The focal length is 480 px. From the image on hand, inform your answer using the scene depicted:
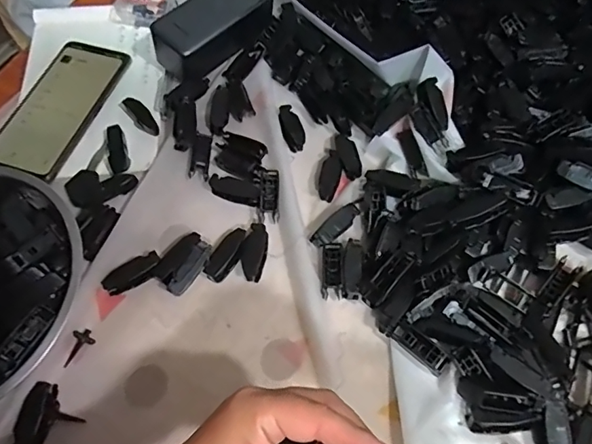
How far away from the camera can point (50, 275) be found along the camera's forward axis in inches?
14.27

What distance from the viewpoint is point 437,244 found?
39.0 cm

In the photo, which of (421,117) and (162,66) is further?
(162,66)

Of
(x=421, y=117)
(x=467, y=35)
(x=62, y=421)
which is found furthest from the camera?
(x=467, y=35)

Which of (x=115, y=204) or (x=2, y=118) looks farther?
(x=2, y=118)

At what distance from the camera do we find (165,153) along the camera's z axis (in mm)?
459

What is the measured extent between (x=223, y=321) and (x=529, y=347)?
23.8cm

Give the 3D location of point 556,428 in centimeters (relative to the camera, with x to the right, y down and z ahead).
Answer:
(18.2, 14.4, 33.1)

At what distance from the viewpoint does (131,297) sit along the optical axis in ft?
1.342

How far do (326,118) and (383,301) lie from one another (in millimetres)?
195

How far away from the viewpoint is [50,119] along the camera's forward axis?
0.470 m

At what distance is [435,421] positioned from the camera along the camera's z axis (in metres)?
0.339

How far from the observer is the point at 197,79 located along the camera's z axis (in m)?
0.490

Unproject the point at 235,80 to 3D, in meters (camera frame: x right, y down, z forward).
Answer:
(-0.062, -0.144, 0.493)

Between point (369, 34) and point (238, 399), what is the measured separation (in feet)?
1.326

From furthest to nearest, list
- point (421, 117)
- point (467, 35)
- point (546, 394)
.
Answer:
point (467, 35) → point (421, 117) → point (546, 394)

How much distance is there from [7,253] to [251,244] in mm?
179

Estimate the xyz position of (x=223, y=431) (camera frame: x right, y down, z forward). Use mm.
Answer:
(-35, 101, 233)

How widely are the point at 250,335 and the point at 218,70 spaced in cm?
28.5

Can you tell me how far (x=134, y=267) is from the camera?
0.408 meters

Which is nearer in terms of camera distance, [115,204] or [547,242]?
[547,242]

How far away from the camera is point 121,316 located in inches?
15.79

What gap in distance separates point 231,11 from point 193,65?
0.074 metres
